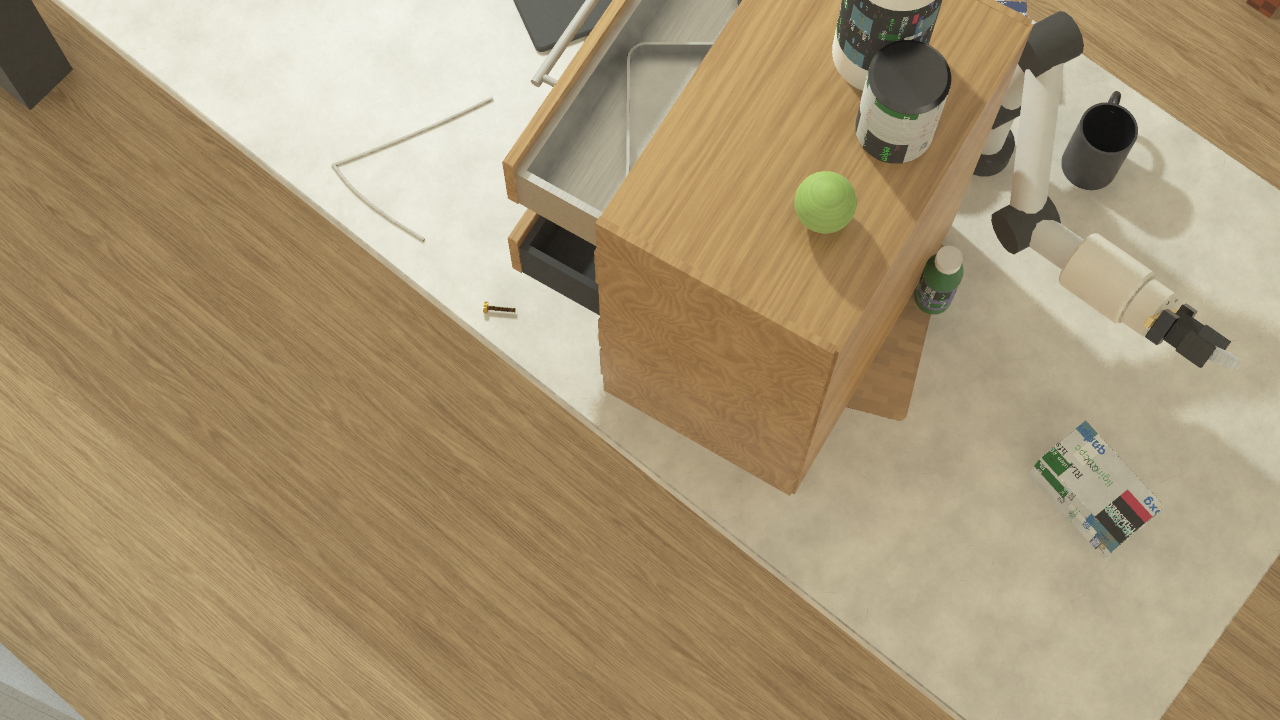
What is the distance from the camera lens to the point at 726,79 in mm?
1759

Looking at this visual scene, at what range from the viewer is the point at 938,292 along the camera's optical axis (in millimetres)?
2139

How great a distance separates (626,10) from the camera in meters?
1.812

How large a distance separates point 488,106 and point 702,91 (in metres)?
0.599

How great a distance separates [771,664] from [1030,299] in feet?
2.577

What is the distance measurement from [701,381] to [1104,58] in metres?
1.424

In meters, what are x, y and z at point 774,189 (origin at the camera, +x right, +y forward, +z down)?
(0.125, 1.721, -0.159)

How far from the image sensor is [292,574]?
2775 mm

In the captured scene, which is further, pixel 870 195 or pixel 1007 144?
pixel 1007 144

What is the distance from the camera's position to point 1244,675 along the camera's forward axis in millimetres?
2729

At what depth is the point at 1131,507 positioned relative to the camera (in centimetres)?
205.4

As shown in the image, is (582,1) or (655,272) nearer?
(655,272)

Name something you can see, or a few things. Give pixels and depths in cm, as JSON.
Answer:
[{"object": "can", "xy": [902, 101], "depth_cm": 162.9}]

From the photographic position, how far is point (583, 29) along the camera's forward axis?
7.608 feet

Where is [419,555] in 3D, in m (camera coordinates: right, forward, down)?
(-0.333, 2.785, 0.295)

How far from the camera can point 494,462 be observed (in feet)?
9.294

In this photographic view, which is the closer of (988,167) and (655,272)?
(655,272)

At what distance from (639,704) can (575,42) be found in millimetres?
988
